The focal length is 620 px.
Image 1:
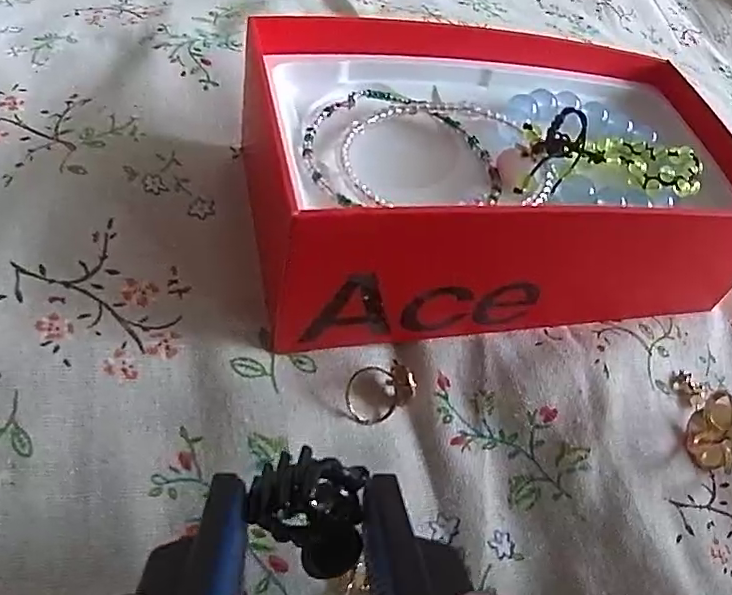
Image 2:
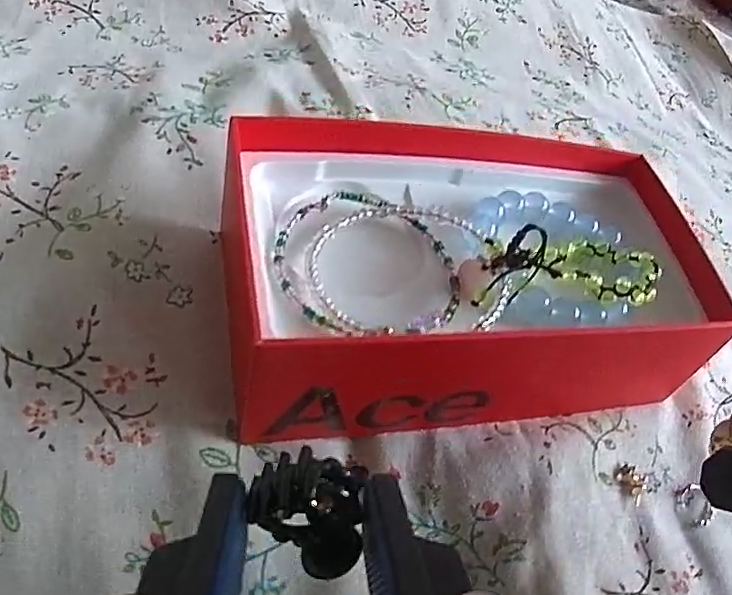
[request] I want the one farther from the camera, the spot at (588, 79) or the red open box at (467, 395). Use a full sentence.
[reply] Between the spot at (588, 79) and the red open box at (467, 395), the greater distance from the camera belongs to the spot at (588, 79).
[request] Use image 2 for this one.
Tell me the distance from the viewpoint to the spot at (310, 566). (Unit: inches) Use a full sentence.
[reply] The spot at (310, 566) sits 4.7 inches from the camera.
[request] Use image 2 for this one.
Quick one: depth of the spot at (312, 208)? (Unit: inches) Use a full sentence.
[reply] The picture puts the spot at (312, 208) at a depth of 8.1 inches.
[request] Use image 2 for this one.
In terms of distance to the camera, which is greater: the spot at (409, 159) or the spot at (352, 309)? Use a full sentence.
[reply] From the camera's viewpoint, the farther of the spot at (409, 159) and the spot at (352, 309) is the spot at (409, 159).
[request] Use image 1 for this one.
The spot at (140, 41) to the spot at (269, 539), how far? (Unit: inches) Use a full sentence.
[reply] The real-world distance between the spot at (140, 41) and the spot at (269, 539) is approximately 8.6 inches.
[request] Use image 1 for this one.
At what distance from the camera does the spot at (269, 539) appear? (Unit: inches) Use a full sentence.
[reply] The camera's distance to the spot at (269, 539) comes out to 5.6 inches.
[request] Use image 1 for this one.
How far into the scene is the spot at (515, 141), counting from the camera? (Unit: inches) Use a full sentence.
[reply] The depth at the spot at (515, 141) is 7.3 inches.
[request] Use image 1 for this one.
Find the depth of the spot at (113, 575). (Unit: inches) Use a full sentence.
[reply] As far as I can tell, the spot at (113, 575) is 4.9 inches from the camera.
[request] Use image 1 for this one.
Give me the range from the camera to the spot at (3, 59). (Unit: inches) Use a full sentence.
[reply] The spot at (3, 59) has a depth from the camera of 8.9 inches.
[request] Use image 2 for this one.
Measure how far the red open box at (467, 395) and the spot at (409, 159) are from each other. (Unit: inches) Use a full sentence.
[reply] As the crow flies, the red open box at (467, 395) to the spot at (409, 159) is 3.5 inches.
